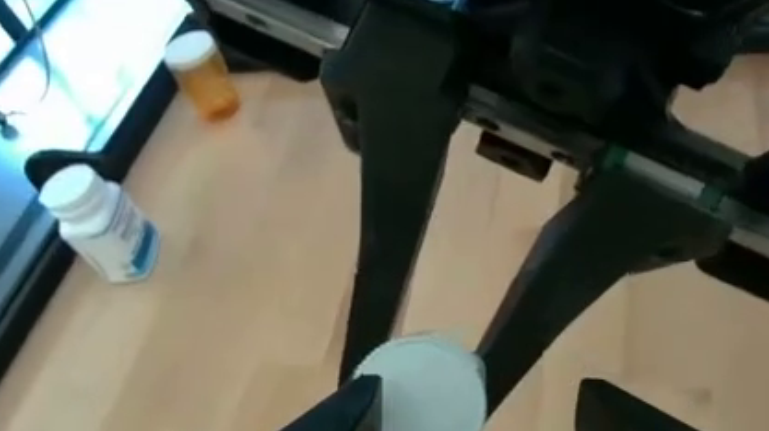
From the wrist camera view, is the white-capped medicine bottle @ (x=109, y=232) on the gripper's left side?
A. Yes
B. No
A.
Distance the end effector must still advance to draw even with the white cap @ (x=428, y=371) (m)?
0.008 m
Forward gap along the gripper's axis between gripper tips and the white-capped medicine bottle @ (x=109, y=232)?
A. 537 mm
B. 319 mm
B.
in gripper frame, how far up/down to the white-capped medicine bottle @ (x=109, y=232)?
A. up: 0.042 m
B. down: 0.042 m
B.
